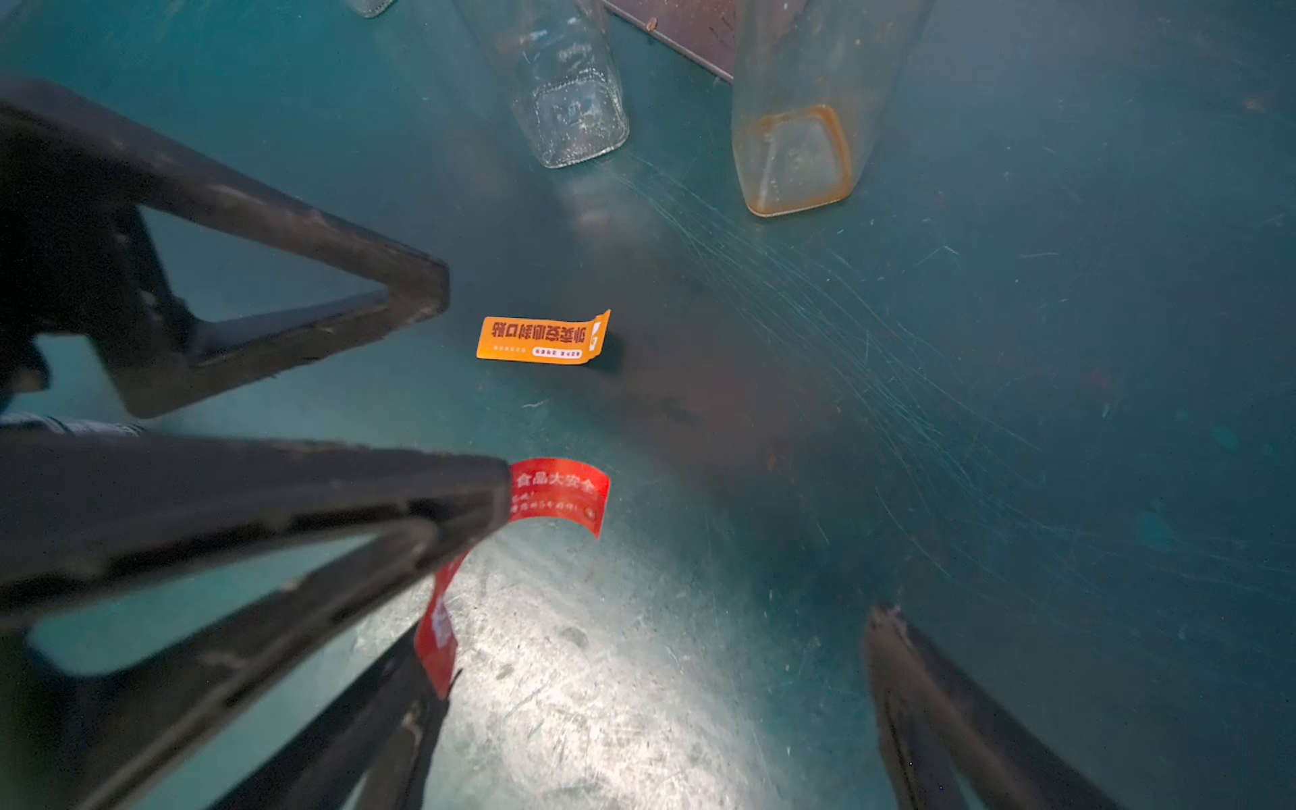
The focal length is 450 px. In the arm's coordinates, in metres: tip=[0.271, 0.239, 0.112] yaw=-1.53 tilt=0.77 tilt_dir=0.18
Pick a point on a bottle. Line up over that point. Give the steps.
Bottle: at (542, 40)
Where the gripper would land: (681, 586)
Gap right in the image ≈ -0.053 m
Gap up in the image ≈ 0.207 m
Image right, in the arm's axes = (cos(yaw), sin(yaw)) = (cos(-1.53), sin(-1.53)) = (0.041, -0.999)
Image up, in the arm's axes = (-sin(yaw), cos(yaw)) = (0.999, 0.041)
Move = gap right · image right + gap up · image up = -0.053 · (0.041, -0.999) + 0.207 · (0.999, 0.041) = (0.205, 0.061) m
New position = tip + move = (0.271, 0.239) + (0.205, 0.061) = (0.476, 0.300) m
Length of the move = √(0.205² + 0.061²) = 0.214 m
Lined up before moving (within 0.02 m)? 0.214 ≥ 0.02, so no
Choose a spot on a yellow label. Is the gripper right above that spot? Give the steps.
Yellow label: at (515, 339)
Where the gripper would land: (681, 586)
Gap right in the image ≈ -0.084 m
Gap up in the image ≈ 0.109 m
Image right, in the arm's axes = (cos(yaw), sin(yaw)) = (cos(-1.53), sin(-1.53)) = (0.041, -0.999)
Image up, in the arm's axes = (-sin(yaw), cos(yaw)) = (0.999, 0.041)
Move = gap right · image right + gap up · image up = -0.084 · (0.041, -0.999) + 0.109 · (0.999, 0.041) = (0.105, 0.088) m
New position = tip + move = (0.271, 0.239) + (0.105, 0.088) = (0.376, 0.327) m
Length of the move = √(0.105² + 0.088²) = 0.137 m
Lined up (within 0.02 m)? 0.137 ≥ 0.02, so no
